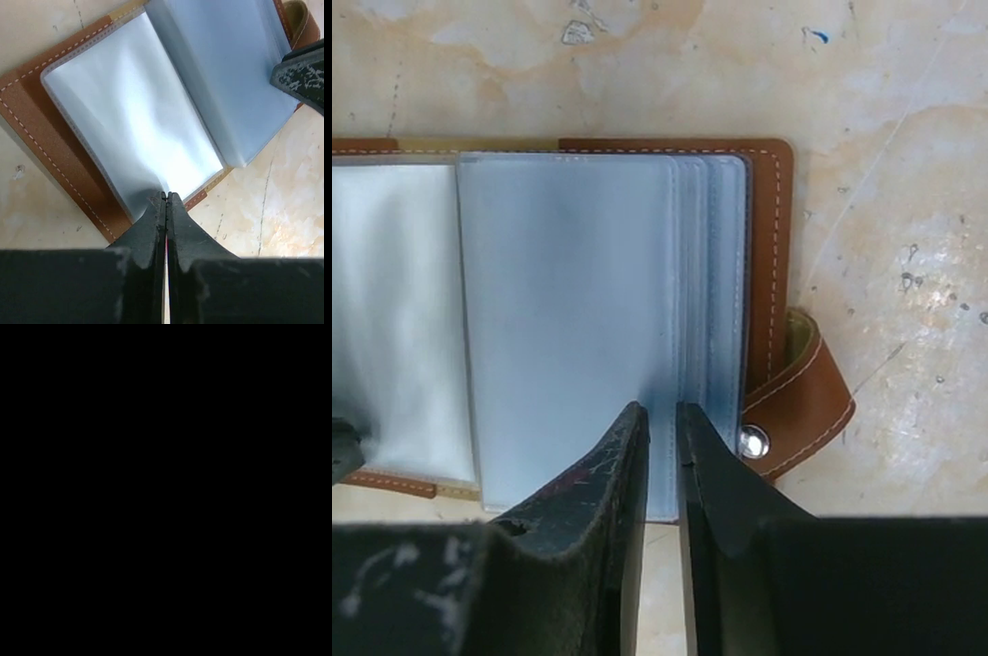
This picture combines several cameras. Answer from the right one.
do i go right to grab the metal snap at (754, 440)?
yep
